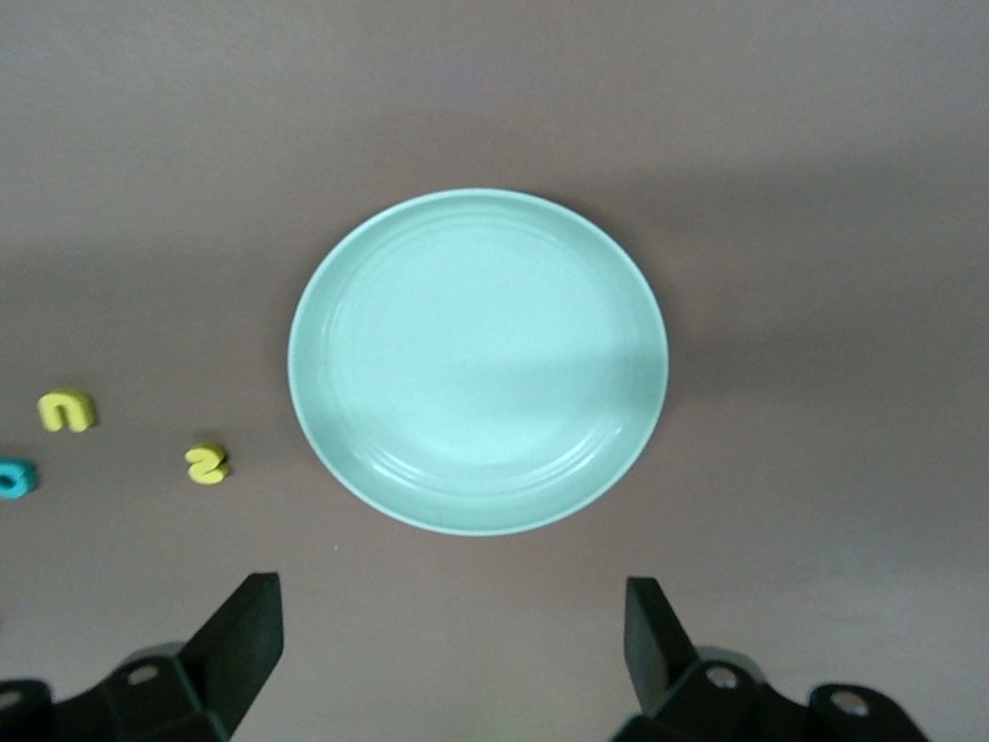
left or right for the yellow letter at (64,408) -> Left
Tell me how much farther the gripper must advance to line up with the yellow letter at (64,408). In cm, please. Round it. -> ~19 cm
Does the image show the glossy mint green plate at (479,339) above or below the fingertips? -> Above
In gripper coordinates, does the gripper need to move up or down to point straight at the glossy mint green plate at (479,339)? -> Up
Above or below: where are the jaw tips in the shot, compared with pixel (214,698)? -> Above
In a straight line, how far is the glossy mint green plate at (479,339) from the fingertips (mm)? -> ~181 mm
